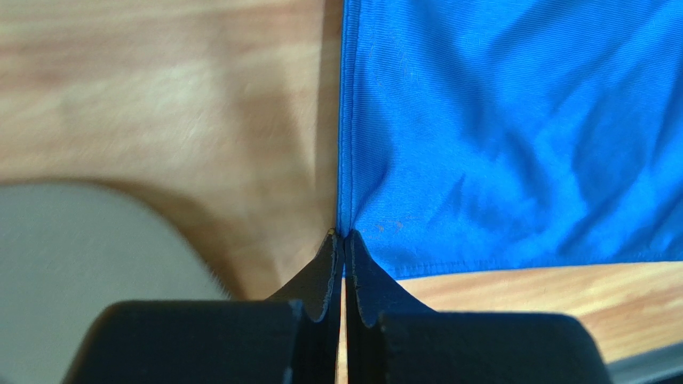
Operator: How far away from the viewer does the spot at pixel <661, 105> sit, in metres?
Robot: approximately 0.162 metres
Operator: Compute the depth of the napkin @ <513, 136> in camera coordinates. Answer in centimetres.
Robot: approximately 15.3 centimetres
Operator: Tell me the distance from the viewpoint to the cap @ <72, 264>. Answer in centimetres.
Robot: approximately 11.7 centimetres
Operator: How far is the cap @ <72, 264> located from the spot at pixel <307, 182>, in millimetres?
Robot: approximately 87 millimetres
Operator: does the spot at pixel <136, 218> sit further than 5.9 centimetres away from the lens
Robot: yes
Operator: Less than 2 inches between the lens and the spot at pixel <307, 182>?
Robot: no
